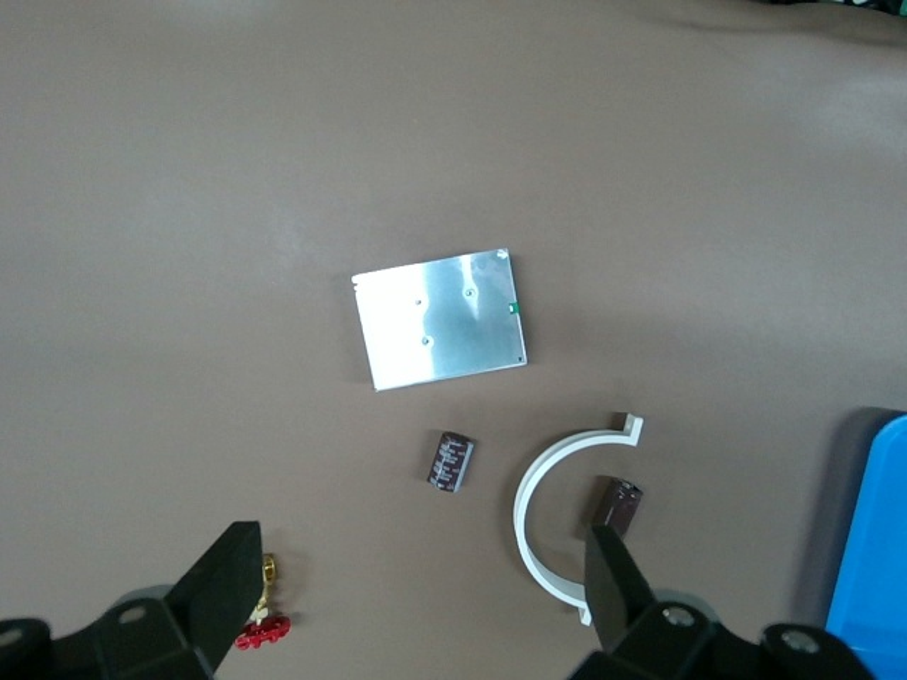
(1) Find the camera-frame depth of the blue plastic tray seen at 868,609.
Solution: About 52.5 centimetres from the camera.
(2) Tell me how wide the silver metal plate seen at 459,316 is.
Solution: I'd put it at 12.8 centimetres.
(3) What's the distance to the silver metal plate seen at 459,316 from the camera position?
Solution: I'd estimate 45.7 centimetres.
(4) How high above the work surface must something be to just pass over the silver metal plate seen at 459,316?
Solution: Its top is 3.9 centimetres up.
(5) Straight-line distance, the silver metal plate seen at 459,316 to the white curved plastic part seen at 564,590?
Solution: Roughly 27.3 centimetres in a straight line.
